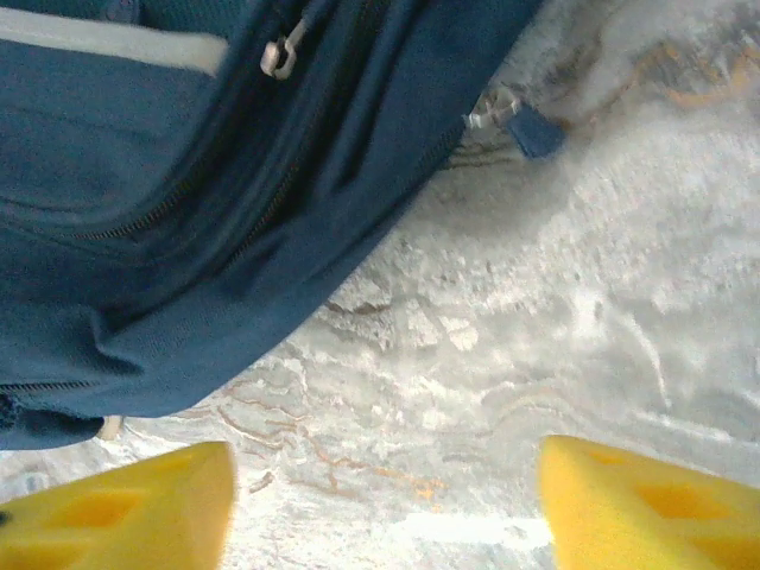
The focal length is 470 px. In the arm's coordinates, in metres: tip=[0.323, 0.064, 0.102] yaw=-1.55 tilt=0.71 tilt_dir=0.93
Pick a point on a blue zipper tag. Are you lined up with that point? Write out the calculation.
Blue zipper tag: pixel (537, 133)
Spot straight below the gripper: (524, 375)
Error right in the image: about 0.008 m
Error up in the image: about 0.083 m
Image right, in the arm's axes = (cos(yaw), sin(yaw)) = (cos(-1.55), sin(-1.55)) = (0.021, -1.000)
Image up, in the arm's axes = (-sin(yaw), cos(yaw)) = (1.000, 0.021)
Move = error right * image right + error up * image up = 0.008 * (0.021, -1.000) + 0.083 * (1.000, 0.021) = (0.083, -0.006) m
Goal = tip + move = (0.323, 0.064) + (0.083, -0.006) = (0.406, 0.058) m
Distance to move = sqrt(0.083^2 + (-0.006)^2) = 0.083 m
Lined up (within 0.02 m)? 0.083 >= 0.02, so no
